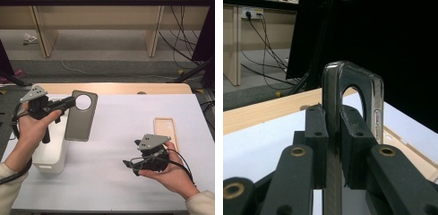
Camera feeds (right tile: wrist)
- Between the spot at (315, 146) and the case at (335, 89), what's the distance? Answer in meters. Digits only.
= 0.037
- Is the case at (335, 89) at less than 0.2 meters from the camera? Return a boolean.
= true
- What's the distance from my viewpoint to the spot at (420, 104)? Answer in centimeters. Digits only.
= 108.4
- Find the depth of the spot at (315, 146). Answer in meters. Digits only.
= 0.080
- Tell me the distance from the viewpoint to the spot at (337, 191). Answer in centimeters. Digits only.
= 10.1
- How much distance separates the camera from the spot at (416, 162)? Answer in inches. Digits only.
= 17.1
